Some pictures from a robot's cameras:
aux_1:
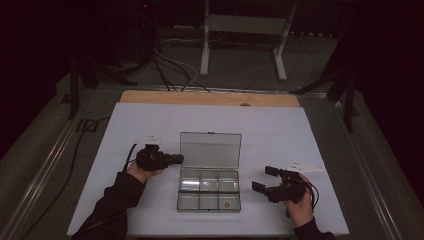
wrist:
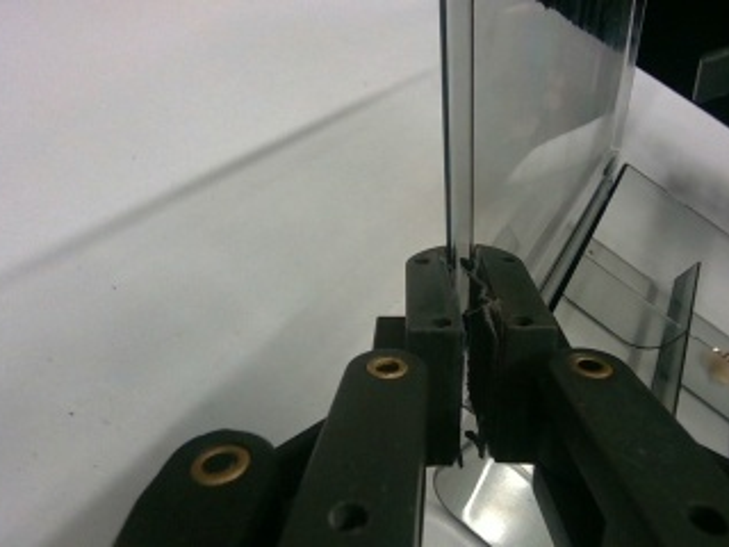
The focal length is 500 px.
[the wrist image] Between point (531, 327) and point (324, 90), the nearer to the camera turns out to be point (531, 327).
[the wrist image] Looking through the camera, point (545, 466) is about 7.4 centimeters away.
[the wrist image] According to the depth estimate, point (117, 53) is 23.4 centimeters from the camera.
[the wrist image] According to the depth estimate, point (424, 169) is 25.3 centimeters from the camera.
